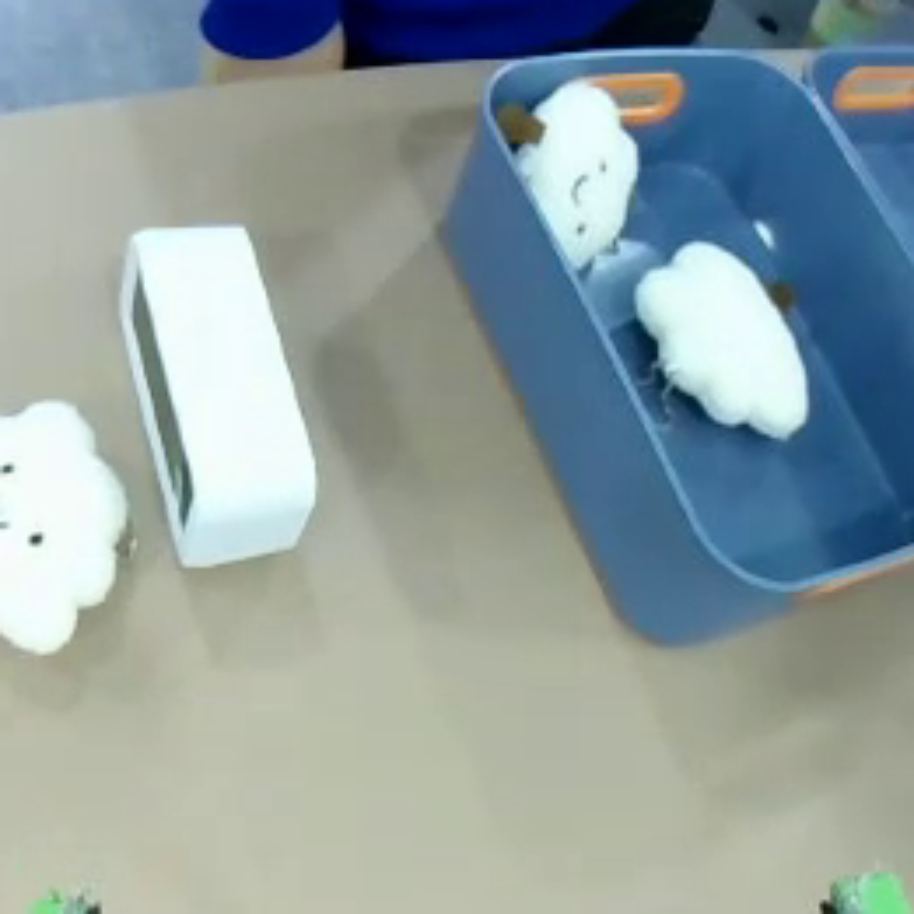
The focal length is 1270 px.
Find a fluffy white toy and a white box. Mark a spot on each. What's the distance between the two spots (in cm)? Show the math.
Fluffy white toy: at (730, 351), depth ≈ 58.9 cm
White box: at (215, 390), depth ≈ 47.4 cm
Gap across the image ≈ 22.4 cm
Depth gap = 58.9 − 47.4 = 11.5 cm
Total distance = √(gap across the image² + depth gap²) = √(22.4² + 11.5²) = 25.2 cm
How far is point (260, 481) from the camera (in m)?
0.467
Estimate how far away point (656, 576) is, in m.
0.530
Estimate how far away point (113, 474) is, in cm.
48.8
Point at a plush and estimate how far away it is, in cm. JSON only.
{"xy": [576, 145], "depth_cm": 57.9}
